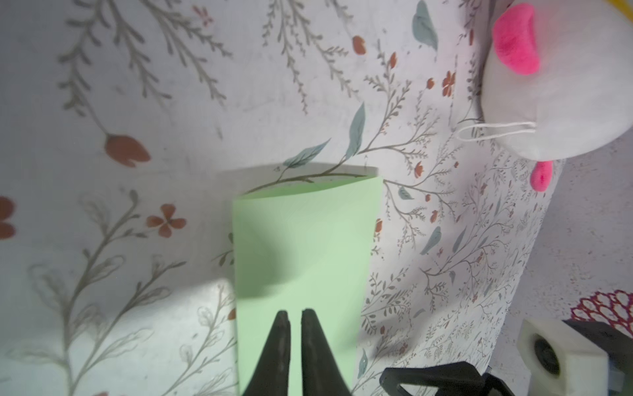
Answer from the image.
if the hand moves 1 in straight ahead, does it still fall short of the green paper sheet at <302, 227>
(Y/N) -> Y.
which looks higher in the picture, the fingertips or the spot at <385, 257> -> The spot at <385, 257>.
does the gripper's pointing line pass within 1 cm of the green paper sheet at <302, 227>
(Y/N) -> N.
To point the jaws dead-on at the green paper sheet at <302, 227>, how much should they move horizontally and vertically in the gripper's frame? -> 0.1 in to the right, 0.8 in up.
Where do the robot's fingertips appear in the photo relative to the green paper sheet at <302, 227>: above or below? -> Below.
